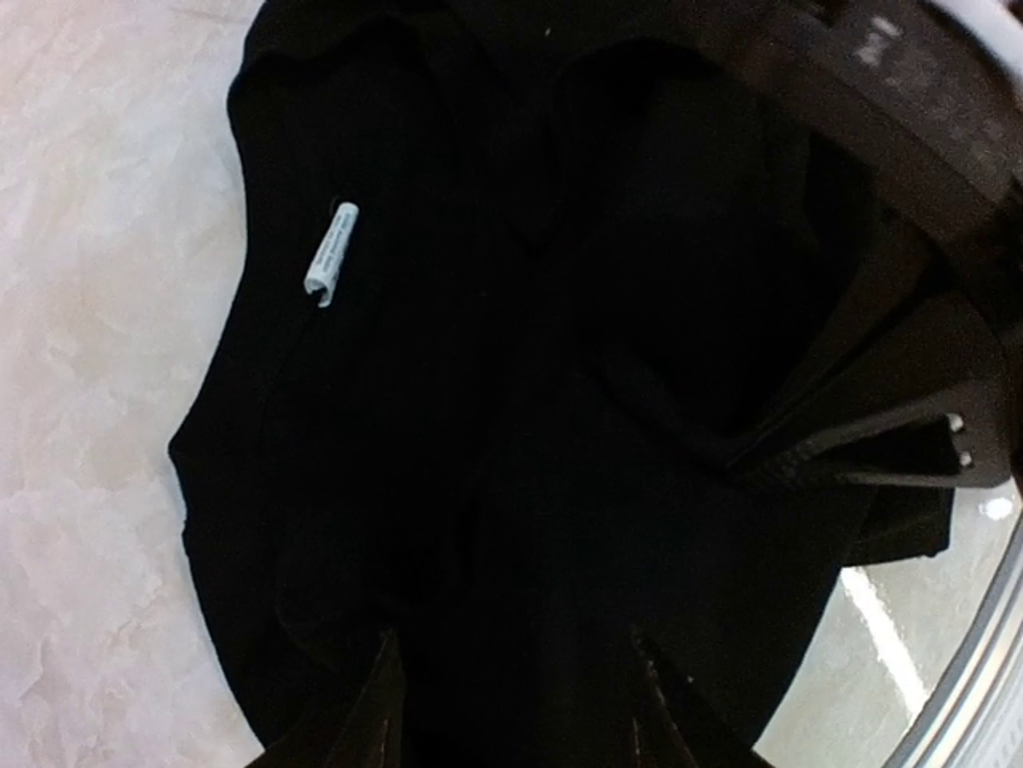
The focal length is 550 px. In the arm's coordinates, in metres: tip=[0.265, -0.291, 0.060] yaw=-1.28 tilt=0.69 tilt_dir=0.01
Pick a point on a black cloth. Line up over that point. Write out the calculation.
Black cloth: at (470, 456)
Going straight down, the gripper lands at: (471, 612)
Gap right in the image ≈ 0.000 m
Gap up in the image ≈ 0.042 m
Image right, in the arm's axes = (cos(yaw), sin(yaw)) = (cos(-1.28), sin(-1.28)) = (0.287, -0.958)
Image up, in the arm's axes = (-sin(yaw), cos(yaw)) = (0.958, 0.287)
Move = gap right · image right + gap up · image up = 0.000 · (0.287, -0.958) + 0.042 · (0.958, 0.287) = (0.040, 0.012) m
Target = tip + move = (0.265, -0.291) + (0.040, 0.012) = (0.305, -0.279) m
Distance to move = √(0.040² + 0.012²) = 0.042 m
Lined up to begin with (within 0.02 m)? 0.042 ≥ 0.02, so no
